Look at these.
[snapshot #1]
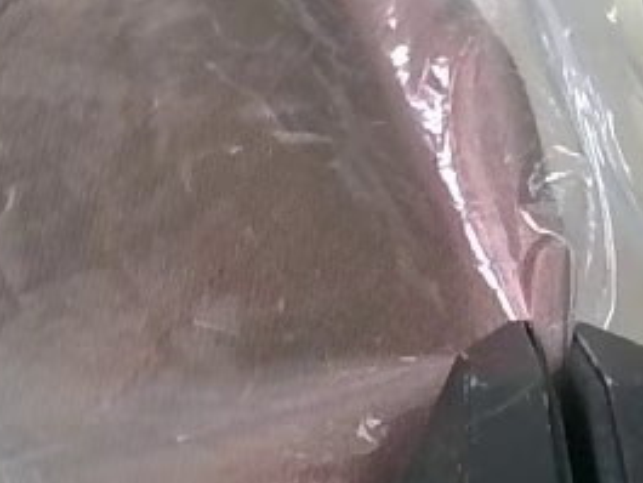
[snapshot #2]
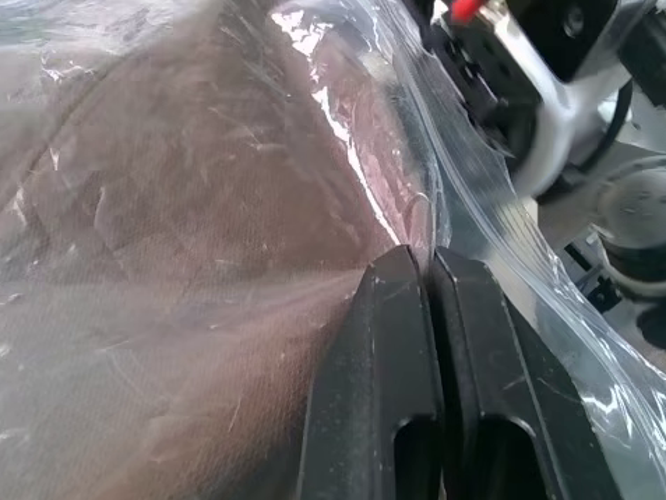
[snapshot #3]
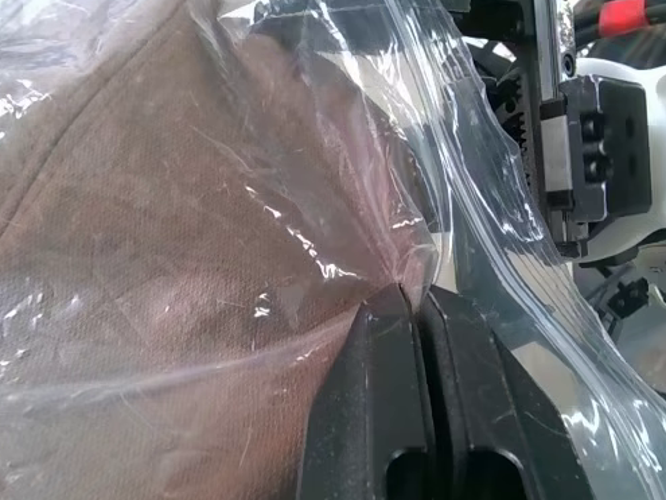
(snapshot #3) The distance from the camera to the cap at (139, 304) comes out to 10.7 centimeters.
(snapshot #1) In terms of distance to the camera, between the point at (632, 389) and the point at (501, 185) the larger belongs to the point at (501, 185).
